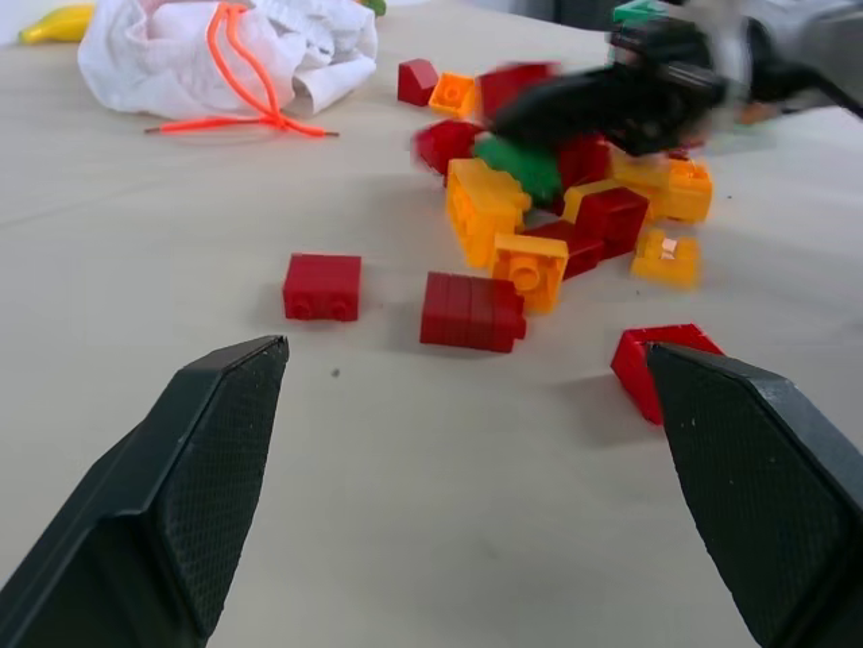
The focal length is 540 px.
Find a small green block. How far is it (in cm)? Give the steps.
Position in the image: (531, 168)
Endpoints: (488, 138), (560, 189)
Size in pixels = sqrt((560 - 488)**2 + (189 - 138)**2) = 88 px
Actual size ~ 4.9 cm
Distance = focal length * actual size / size in pixels = 540 * 4.9 / 88 = 30.1 cm
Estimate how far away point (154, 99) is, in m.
0.382
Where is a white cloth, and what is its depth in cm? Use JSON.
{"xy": [144, 61], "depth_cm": 37.9}
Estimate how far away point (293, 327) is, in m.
0.231
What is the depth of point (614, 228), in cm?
26.9
